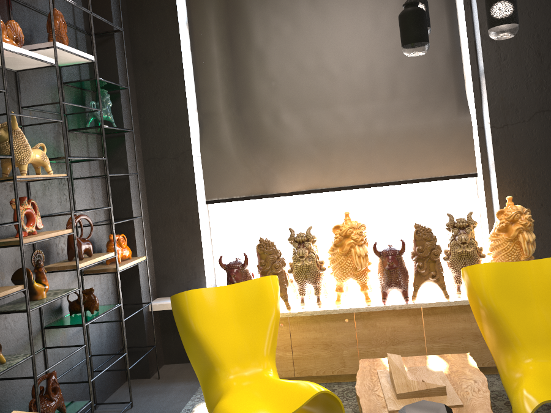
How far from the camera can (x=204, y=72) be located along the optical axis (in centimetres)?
443

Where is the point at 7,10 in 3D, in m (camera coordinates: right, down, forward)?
(-1.62, -1.19, 3.23)

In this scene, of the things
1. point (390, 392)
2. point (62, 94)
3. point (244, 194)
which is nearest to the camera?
point (390, 392)

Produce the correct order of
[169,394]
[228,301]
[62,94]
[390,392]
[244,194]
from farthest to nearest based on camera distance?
1. [244,194]
2. [169,394]
3. [62,94]
4. [228,301]
5. [390,392]

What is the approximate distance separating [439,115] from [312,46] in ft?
3.76

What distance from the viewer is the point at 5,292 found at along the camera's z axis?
8.74 feet

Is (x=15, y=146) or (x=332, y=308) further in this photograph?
(x=332, y=308)

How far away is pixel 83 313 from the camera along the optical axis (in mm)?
3319

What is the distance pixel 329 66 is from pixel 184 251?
1.92 m

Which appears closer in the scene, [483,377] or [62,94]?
[483,377]

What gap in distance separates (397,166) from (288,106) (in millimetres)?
987

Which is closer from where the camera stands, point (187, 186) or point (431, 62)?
point (431, 62)

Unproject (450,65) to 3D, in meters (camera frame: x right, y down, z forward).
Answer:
(1.36, -1.09, 4.10)

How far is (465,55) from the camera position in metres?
4.20

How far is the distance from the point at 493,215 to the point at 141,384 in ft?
9.83

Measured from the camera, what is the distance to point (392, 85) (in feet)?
13.7

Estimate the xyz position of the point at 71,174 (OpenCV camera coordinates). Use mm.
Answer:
(-1417, -227, 3788)

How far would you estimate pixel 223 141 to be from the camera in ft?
14.5

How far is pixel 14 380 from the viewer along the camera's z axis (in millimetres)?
3092

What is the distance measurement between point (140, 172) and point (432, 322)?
8.37ft

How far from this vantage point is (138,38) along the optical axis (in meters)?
4.49

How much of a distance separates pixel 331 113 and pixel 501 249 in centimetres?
164

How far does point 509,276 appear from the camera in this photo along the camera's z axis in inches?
115
